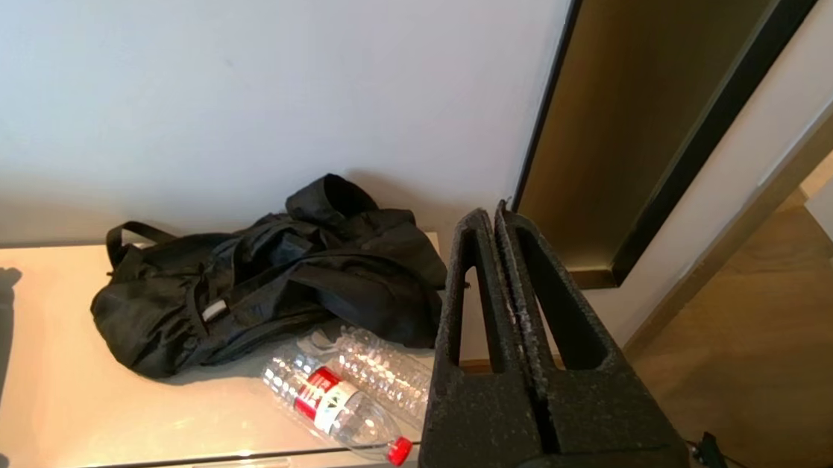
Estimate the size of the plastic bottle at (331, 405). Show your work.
Real span ≈ 21.3 cm
Endpoints: (267, 360), (405, 458)
Span in pixels = √((405 − 267)² + (458 − 360)²) = 169 px
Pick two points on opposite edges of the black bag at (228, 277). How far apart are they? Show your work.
Real span ≈ 44.9 cm
Endpoints: (99, 292), (437, 254)
Span in pixels = √((437 − 99)² + (292 − 254)²) = 340 px
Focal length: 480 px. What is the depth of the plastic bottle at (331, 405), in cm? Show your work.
Distance = focal length × real span ÷ span in pixels = 480 × 21.3 ÷ 169 = 60.5 cm
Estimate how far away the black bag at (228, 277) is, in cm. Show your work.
Distance = focal length × real span ÷ span in pixels = 480 × 44.9 ÷ 340 = 63.4 cm
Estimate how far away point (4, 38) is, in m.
0.494
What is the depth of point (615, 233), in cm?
95.7
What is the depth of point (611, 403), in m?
0.076
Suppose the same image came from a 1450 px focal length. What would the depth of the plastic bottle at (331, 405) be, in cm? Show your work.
Distance = focal length × real span ÷ span in pixels = 1450 × 21.3 ÷ 169 = 182.8 cm
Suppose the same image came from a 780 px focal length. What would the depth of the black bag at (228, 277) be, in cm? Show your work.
Distance = focal length × real span ÷ span in pixels = 780 × 44.9 ÷ 340 = 103.0 cm
